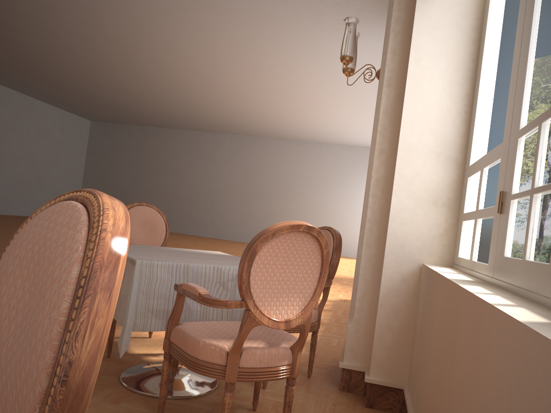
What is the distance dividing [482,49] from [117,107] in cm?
1510

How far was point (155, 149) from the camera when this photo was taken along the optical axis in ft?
61.3

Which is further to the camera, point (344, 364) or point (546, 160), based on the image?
point (344, 364)

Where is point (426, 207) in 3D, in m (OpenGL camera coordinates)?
(0.80, 0.03, -2.52)

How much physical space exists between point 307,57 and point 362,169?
343 inches

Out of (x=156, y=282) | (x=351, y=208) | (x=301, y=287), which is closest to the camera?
(x=301, y=287)

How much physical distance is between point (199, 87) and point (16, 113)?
737cm

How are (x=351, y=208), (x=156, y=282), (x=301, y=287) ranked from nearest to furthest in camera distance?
1. (x=301, y=287)
2. (x=156, y=282)
3. (x=351, y=208)

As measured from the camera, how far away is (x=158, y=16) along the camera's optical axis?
7.82 metres

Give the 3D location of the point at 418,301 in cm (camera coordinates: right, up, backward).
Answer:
(74, -46, -245)

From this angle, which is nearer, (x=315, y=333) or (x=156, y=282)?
(x=156, y=282)

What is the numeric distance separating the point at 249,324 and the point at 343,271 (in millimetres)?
9341

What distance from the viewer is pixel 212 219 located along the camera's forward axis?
59.3ft

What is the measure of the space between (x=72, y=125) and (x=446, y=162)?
717 inches

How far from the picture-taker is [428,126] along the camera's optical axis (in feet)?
8.32

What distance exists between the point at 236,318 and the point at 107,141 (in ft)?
60.3

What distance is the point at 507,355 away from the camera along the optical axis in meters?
0.87

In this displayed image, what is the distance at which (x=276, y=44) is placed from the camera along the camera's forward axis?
27.4 ft

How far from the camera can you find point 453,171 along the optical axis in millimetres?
2498

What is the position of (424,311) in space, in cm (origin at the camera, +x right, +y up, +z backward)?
(68, -45, -218)

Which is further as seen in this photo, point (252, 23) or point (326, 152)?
point (326, 152)

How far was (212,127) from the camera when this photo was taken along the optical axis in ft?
56.3

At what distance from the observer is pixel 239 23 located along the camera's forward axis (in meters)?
7.68
